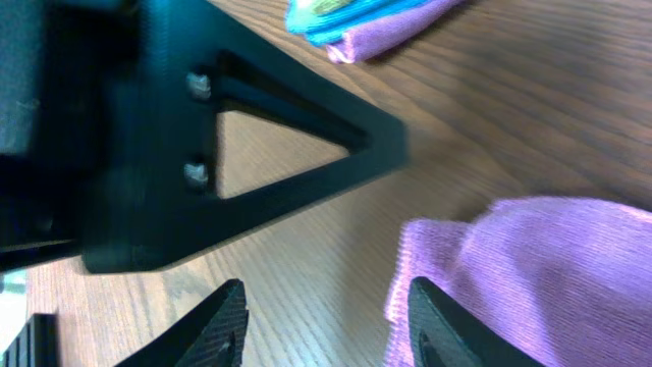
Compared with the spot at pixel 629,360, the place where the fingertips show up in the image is higher.
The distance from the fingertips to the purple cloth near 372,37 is 7.9 in.
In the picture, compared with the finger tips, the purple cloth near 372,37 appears higher.
